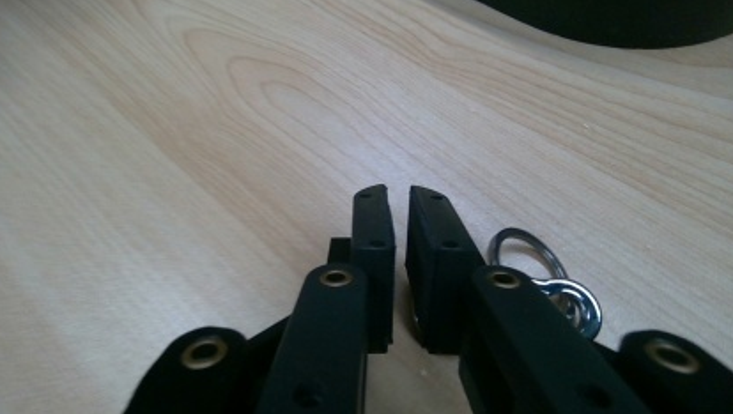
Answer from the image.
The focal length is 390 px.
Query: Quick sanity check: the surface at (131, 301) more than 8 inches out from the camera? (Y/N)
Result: N.
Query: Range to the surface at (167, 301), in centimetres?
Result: 11.5 centimetres from the camera.
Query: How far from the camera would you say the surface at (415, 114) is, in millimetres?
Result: Depth: 141 millimetres.
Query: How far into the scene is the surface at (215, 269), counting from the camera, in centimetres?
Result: Looks like 11.9 centimetres.
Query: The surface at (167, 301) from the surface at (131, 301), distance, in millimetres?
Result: Roughly 11 millimetres in a straight line.
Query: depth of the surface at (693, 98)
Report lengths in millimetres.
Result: About 138 millimetres.
